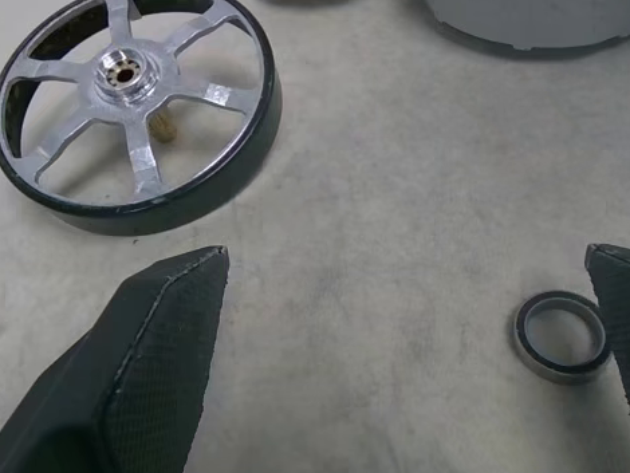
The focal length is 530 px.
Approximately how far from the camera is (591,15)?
149mm

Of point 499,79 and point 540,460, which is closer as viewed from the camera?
point 540,460

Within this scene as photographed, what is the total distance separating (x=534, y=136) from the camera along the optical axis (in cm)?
14.7

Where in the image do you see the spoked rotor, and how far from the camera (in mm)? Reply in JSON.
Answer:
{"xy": [134, 105], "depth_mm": 142}

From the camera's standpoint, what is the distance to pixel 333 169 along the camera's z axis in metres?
0.153

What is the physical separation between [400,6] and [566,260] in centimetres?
12.5

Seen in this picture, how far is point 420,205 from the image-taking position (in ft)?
0.458

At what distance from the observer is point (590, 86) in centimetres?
15.6

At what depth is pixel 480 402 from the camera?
0.349 ft

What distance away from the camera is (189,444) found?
8.8 centimetres

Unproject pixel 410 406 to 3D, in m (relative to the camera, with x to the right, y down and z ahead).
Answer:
(0.020, 0.035, 0.109)

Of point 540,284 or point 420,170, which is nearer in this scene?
point 540,284

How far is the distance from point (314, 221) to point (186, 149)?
49 mm

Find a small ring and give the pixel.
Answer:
(562, 334)

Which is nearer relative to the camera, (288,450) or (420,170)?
(288,450)

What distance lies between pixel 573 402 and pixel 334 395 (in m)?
0.048

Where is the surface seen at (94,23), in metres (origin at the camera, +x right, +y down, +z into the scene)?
(-0.069, -0.067, 0.167)

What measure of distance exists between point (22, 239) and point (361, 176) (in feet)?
0.317

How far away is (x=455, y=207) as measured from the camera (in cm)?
13.7
